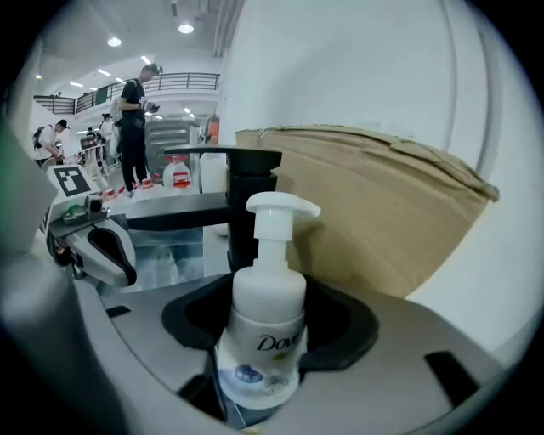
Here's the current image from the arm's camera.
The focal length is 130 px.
Distance of point x=317, y=104 from the lens (m)? Roughly is fine. Leave out the unit.
0.14
Point x=337, y=196 vs point x=251, y=115, which is nearer the lens?
point x=337, y=196
Which of point x=381, y=226 and point x=183, y=245 is the camera farther from?
point x=183, y=245
